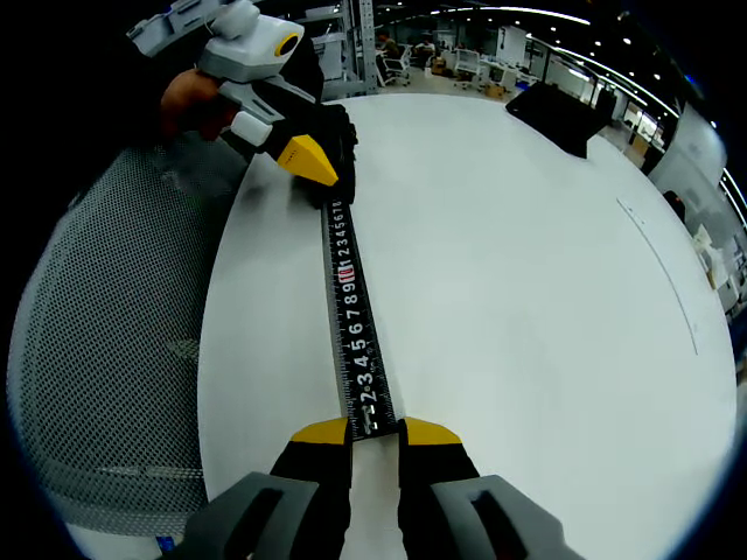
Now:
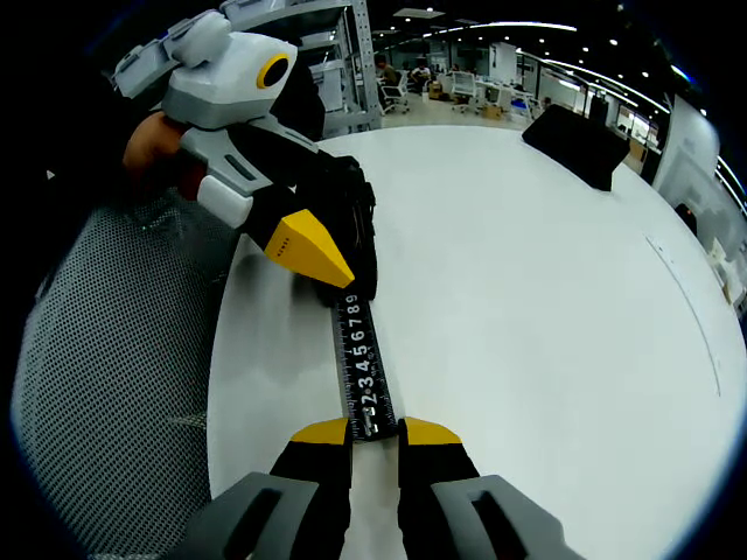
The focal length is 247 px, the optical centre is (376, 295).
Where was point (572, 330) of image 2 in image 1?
[522, 241]
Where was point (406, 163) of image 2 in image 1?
[393, 121]
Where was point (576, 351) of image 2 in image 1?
[525, 256]
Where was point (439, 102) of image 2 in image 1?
[442, 77]
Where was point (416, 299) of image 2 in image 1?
[387, 206]
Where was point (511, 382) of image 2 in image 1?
[462, 265]
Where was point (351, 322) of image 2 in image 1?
[335, 215]
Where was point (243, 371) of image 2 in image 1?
[246, 258]
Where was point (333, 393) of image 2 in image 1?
[316, 265]
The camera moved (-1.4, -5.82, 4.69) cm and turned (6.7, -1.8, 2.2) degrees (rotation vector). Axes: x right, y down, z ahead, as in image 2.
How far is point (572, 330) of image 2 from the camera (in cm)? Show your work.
Same point in image 1: (522, 241)
Lens distortion: too large to triangulate
Estimated depth ≈ 14.3 cm
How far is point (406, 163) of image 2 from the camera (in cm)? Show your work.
Same point in image 1: (393, 121)
Lens distortion: too large to triangulate
Estimated depth ≈ 31.1 cm
